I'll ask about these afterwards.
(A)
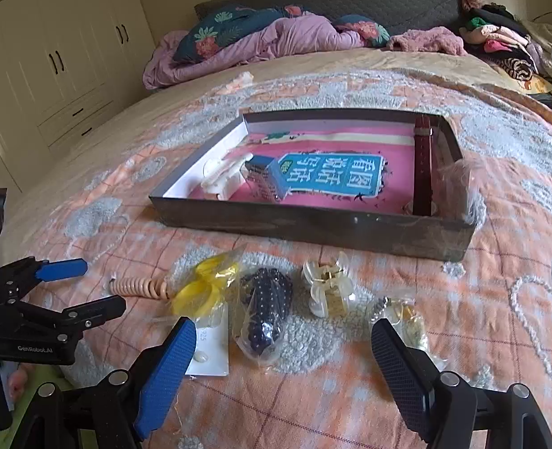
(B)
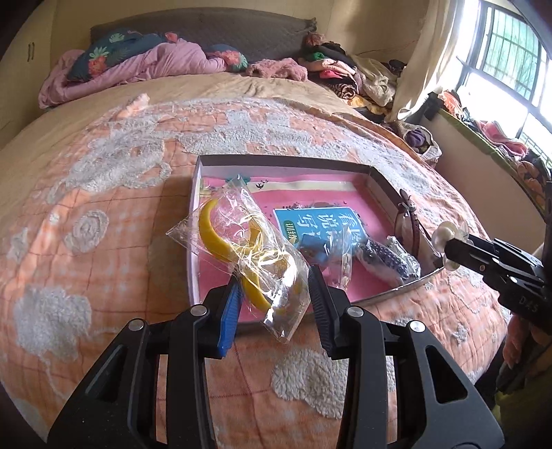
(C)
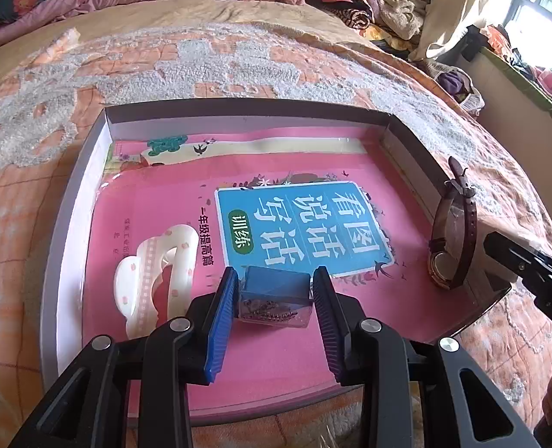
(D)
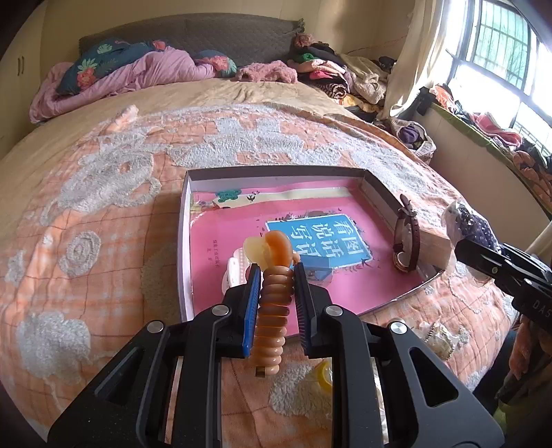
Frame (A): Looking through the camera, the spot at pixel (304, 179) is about 29.0cm away.
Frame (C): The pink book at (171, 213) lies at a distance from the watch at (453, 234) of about 21.2cm.
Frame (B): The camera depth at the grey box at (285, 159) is 31.5cm.
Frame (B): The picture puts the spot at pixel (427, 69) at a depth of 103.3cm.
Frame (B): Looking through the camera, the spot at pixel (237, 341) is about 15.6cm away.
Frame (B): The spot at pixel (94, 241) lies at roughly 18.7cm from the camera.
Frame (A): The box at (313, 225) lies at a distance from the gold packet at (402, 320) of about 9.8cm.
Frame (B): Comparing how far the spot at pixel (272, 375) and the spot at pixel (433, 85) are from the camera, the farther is the spot at pixel (433, 85).
